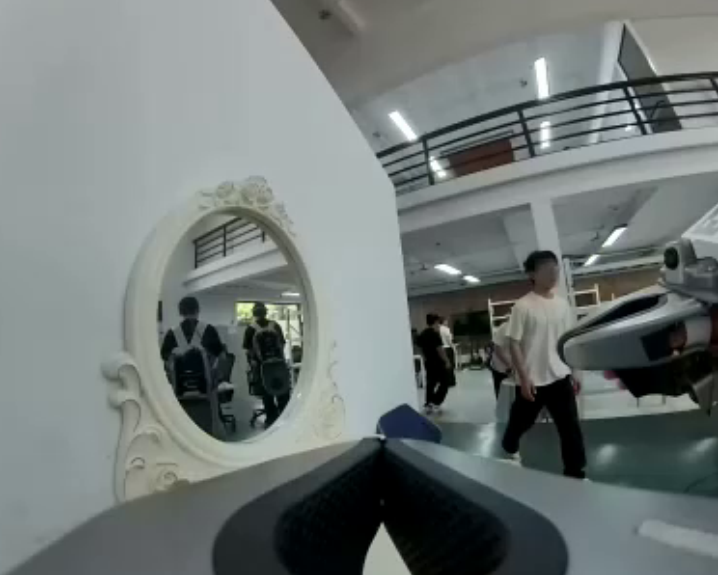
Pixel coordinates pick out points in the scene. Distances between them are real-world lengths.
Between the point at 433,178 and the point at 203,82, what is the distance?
3217 millimetres

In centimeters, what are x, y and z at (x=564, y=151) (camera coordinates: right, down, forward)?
(214.8, -148.0, 254.2)

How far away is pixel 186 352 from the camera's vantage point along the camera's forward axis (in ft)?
1.828

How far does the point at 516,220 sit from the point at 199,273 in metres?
3.611

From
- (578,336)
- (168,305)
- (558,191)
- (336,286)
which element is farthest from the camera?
(558,191)

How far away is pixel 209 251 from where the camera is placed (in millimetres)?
647

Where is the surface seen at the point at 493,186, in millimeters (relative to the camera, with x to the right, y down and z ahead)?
(1463, -1136, 2953)

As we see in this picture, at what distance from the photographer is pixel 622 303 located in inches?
7.38

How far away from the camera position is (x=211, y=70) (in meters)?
0.658

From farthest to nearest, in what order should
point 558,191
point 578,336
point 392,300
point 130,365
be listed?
point 558,191
point 392,300
point 130,365
point 578,336

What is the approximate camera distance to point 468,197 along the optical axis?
3143 millimetres

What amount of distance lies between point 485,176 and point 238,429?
3.302 metres

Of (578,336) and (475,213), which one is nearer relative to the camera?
(578,336)

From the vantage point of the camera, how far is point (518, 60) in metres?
3.408

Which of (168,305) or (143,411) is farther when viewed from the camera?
(168,305)

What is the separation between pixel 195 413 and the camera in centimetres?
54.1

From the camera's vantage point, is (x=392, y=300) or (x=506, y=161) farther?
(x=506, y=161)

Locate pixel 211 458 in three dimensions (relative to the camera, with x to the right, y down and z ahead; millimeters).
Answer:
(-306, 344, 508)

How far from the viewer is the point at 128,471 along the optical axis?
0.378 metres

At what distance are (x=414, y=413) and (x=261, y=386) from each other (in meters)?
0.850

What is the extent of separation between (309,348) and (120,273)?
0.538m

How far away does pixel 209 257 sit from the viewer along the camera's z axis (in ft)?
2.123

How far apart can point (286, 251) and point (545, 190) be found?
116.25 inches
